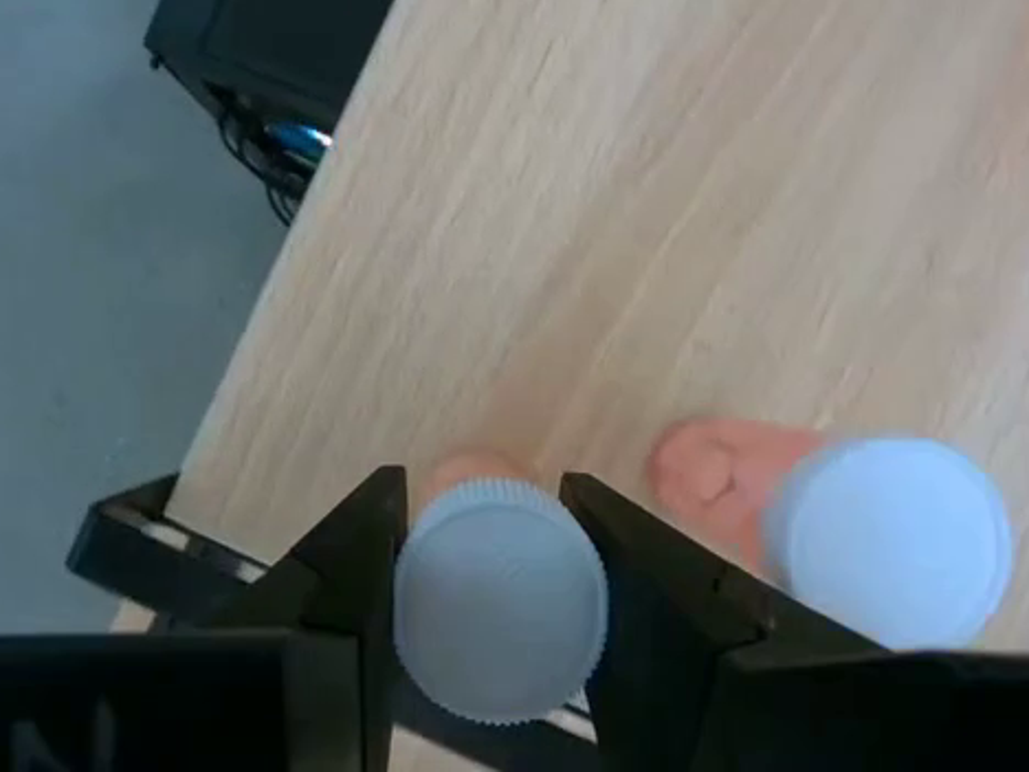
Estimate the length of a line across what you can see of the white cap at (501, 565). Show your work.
Physical span ≈ 2.8 cm
Edge pixels: (501, 478), (501, 724)
Span in the image = 724 − 478 = 246 px
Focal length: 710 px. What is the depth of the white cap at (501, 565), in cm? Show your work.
Depth = focal length × physical span / span in the image = 710 × 2.8 / 246 = 8.1 cm
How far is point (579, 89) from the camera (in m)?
0.143
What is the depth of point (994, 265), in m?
0.139
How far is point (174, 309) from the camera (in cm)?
101.2
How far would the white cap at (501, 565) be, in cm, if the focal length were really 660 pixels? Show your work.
Depth = focal length × physical span / span in the image = 660 × 2.8 / 246 = 7.5 cm
